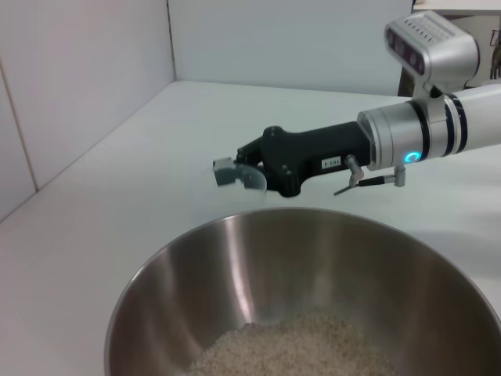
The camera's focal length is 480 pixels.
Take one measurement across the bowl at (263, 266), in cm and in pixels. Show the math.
True size ≈ 23.5 cm
Opposite edges: (124, 292), (479, 292)
Apparent size = 479 - 124 = 355 px
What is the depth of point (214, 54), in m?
0.83
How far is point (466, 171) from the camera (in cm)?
56.9
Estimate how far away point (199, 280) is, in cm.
37.5
